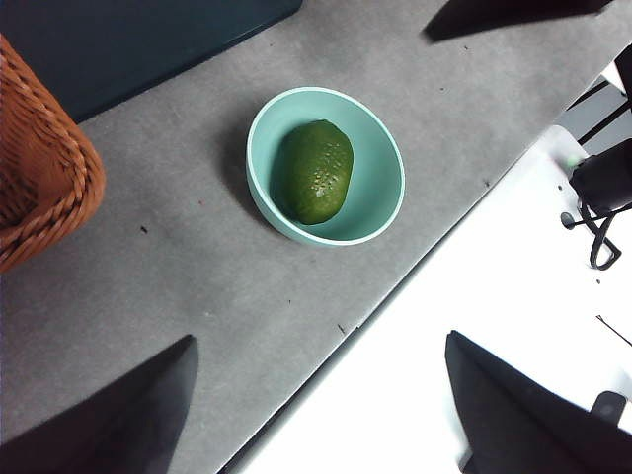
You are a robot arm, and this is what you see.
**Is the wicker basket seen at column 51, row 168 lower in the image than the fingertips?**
no

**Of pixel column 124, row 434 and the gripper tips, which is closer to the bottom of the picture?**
pixel column 124, row 434

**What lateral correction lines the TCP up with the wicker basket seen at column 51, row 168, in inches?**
left by 6.0 in

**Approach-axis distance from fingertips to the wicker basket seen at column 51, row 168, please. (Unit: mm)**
approx. 143 mm

